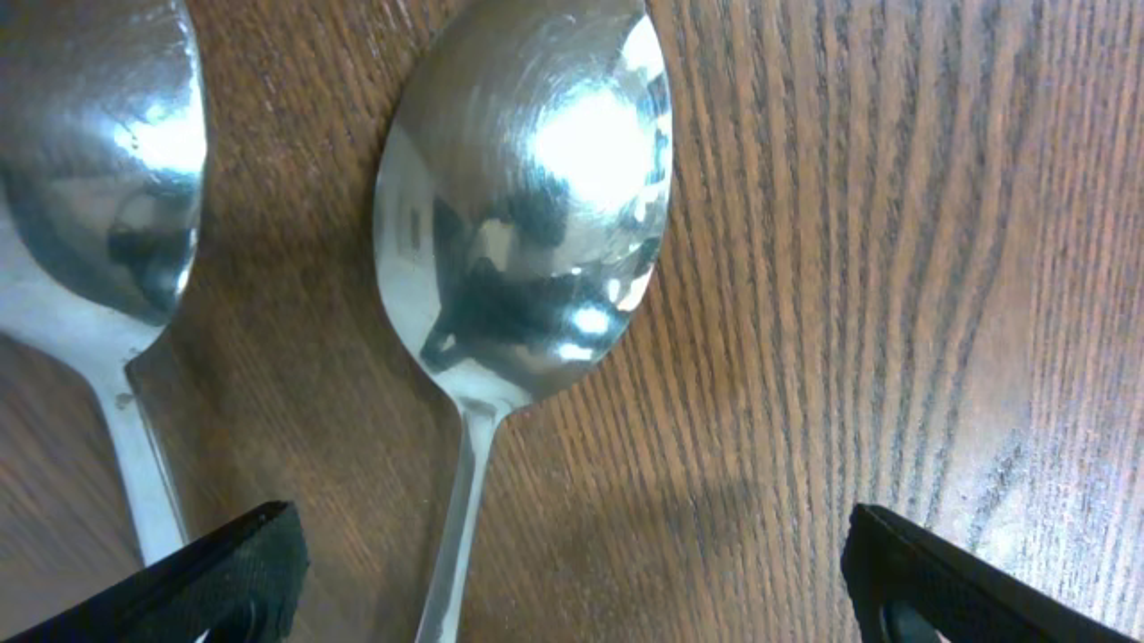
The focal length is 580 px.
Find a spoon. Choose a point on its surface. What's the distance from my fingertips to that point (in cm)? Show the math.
Where the fingertips would meet: pixel (565, 532), depth ≈ 9.5 cm
Spoon: pixel (526, 172), depth ≈ 8.4 cm
Forward = object depth - fingertip depth = 8.4 - 9.5 = -1.1 cm
Right of the fingertips ≈ -0.6 cm
Down from the fingertips ≈ -5.6 cm
Total distance = √(forward² + right² + down²) = √((-1.1)² + (-0.6)² + (-5.6)²) = 5.7 cm
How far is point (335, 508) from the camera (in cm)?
12.1
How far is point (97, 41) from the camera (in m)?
0.077
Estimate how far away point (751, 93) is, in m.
0.086
